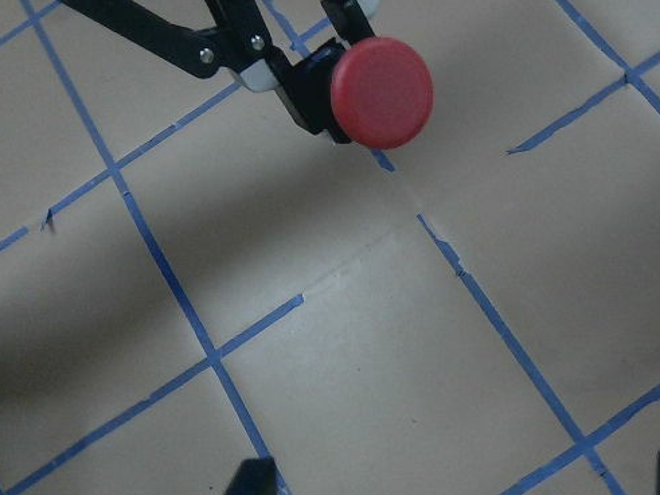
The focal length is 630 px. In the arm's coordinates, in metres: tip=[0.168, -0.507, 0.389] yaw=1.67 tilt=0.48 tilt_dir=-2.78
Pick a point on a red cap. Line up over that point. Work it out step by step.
Red cap: at (382, 82)
Spot straight below the gripper: (501, 472)
Error right in the picture ≈ -0.025 m
Error up in the picture ≈ 0.135 m
Picture right, in the arm's axes = (cos(yaw), sin(yaw)) = (cos(1.67), sin(1.67)) = (-0.099, 0.995)
Picture up, in the arm's axes = (-sin(yaw), cos(yaw)) = (-0.995, -0.099)
Move = error right · picture right + error up · picture up = -0.025 · (-0.099, 0.995) + 0.135 · (-0.995, -0.099) = (-0.132, -0.038) m
Goal = tip + move = (0.168, -0.507) + (-0.132, -0.038) = (0.036, -0.545) m
Length of the move = √((-0.132)² + (-0.038)²) = 0.137 m
Lined up to begin with (within 0.02 m)? 0.137 ≥ 0.02, so no
